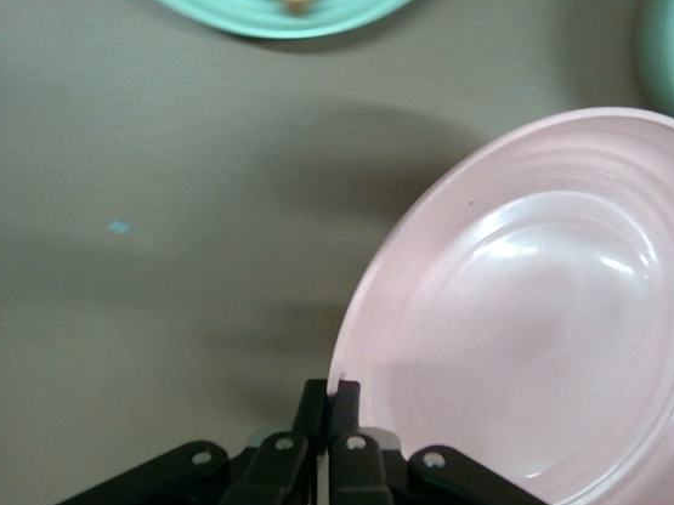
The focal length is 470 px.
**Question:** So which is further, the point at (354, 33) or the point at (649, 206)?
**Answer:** The point at (354, 33)

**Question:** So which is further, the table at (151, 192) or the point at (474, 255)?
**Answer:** The table at (151, 192)

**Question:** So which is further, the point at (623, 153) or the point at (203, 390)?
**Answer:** The point at (203, 390)

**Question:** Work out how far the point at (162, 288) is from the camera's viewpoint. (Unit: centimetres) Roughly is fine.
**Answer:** 27 cm

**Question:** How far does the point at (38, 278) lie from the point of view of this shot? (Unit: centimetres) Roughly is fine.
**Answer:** 26 cm

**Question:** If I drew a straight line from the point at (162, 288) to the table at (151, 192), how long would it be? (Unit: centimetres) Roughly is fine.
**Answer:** 5 cm

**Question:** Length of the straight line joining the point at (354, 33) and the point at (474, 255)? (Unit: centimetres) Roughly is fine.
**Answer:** 14 cm

